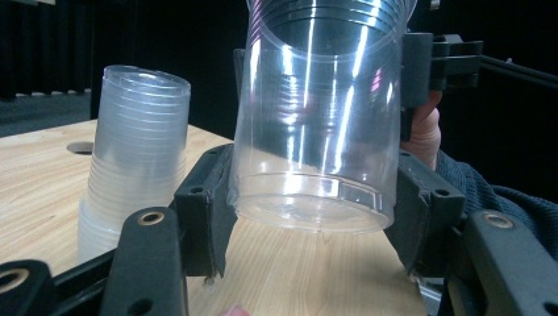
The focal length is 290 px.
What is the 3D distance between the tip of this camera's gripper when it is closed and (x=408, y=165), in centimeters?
3.9

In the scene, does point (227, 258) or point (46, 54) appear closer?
point (227, 258)

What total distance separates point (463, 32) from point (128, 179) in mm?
1220

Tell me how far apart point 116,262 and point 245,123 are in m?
0.047

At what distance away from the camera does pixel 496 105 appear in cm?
102.5

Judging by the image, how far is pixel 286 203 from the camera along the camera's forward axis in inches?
3.02

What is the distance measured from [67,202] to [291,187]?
35.0cm

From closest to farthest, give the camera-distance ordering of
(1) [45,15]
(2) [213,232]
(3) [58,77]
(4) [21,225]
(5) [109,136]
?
1. (2) [213,232]
2. (5) [109,136]
3. (4) [21,225]
4. (1) [45,15]
5. (3) [58,77]

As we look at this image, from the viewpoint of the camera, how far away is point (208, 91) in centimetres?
121.7

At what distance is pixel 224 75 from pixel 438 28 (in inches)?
32.77

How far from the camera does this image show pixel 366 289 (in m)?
0.327

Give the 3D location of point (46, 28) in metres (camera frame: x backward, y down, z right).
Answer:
(-2.000, -0.917, -1.637)

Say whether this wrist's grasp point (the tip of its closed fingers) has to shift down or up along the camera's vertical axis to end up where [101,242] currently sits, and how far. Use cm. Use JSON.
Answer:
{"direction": "down", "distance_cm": 4.6}

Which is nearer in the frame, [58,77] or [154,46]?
[154,46]

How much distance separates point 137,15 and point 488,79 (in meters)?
1.422

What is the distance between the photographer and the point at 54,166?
0.376 m

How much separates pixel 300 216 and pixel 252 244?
0.279 m

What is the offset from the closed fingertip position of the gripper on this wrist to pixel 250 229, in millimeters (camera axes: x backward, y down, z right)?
(-256, 85, -46)

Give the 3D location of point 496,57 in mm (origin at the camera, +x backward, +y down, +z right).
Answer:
(-1007, -360, 774)

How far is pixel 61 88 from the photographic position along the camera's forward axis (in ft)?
7.345

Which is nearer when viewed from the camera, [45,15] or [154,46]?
[154,46]

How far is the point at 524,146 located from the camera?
1036mm

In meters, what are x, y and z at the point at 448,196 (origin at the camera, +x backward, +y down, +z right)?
(-0.073, 0.010, 0.044)

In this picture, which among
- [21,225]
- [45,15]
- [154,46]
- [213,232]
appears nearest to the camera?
[213,232]

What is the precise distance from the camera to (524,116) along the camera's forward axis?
39.75 inches

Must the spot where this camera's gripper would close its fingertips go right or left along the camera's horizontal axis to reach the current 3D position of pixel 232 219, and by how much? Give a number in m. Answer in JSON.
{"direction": "left", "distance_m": 0.025}

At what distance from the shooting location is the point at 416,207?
0.260 feet
